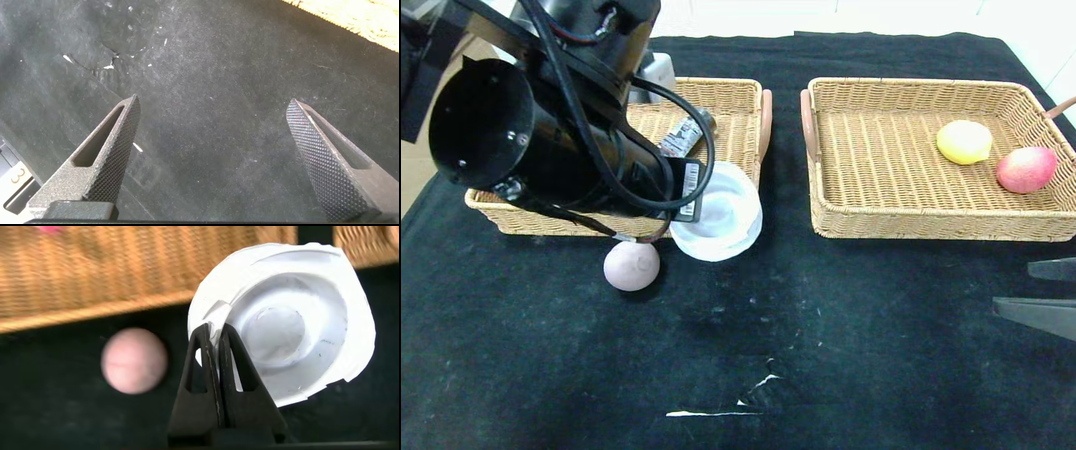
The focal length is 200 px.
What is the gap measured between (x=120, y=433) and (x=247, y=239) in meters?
0.283

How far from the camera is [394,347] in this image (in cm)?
26.1

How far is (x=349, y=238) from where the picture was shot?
211 mm

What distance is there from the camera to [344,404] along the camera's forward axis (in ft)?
0.890

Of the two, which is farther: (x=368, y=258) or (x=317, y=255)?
(x=368, y=258)

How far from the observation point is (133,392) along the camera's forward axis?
20.7 cm

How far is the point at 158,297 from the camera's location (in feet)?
0.735

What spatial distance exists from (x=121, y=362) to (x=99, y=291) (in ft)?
0.292

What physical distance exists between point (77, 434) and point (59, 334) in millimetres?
129

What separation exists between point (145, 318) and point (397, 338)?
1.057ft

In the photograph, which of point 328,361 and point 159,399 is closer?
point 328,361

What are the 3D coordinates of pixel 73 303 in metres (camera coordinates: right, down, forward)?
(-0.137, -0.038, 0.225)

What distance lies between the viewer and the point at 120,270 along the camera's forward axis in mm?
222

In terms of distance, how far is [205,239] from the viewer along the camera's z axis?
0.727 feet

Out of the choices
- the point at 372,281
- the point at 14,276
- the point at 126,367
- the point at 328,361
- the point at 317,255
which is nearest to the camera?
the point at 317,255

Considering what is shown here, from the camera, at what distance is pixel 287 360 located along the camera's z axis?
141mm

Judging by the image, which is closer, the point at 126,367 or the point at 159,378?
the point at 126,367

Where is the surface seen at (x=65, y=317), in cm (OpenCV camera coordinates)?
(-14.2, -2.2, 21.8)

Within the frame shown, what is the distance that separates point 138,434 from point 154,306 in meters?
0.167

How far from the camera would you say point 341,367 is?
4.97 inches

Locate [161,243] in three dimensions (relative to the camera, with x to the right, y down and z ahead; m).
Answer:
(-0.037, -0.102, 0.219)

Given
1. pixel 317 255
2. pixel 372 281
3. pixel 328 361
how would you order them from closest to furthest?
pixel 317 255, pixel 328 361, pixel 372 281

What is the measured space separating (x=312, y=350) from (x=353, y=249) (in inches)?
6.04
